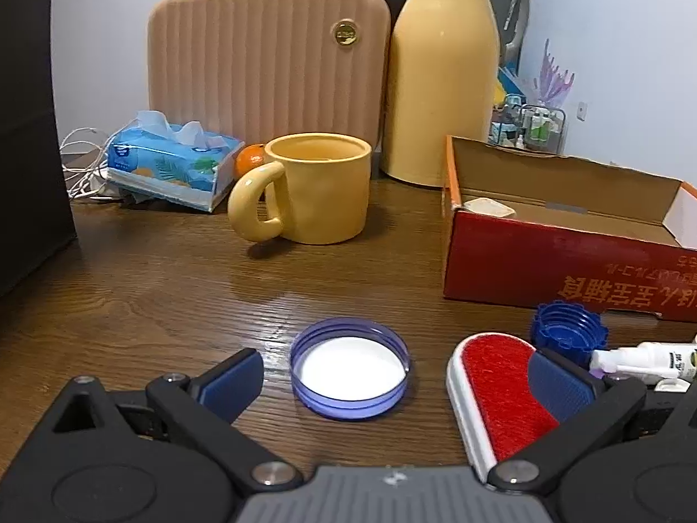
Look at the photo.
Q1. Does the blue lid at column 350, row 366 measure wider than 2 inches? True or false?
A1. True.

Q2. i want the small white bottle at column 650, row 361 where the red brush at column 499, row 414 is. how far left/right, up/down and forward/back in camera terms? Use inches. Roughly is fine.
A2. 4 left; 0 down; 2 back

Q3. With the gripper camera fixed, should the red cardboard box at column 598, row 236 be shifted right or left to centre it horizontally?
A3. left

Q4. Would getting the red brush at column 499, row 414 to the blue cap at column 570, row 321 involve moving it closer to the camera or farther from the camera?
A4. farther

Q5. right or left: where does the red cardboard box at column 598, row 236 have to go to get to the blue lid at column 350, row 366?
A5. left

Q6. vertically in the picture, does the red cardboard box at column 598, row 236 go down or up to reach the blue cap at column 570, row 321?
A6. down

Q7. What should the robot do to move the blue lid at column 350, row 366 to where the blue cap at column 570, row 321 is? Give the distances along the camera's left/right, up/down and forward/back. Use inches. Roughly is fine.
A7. 6 right; 1 up; 2 forward

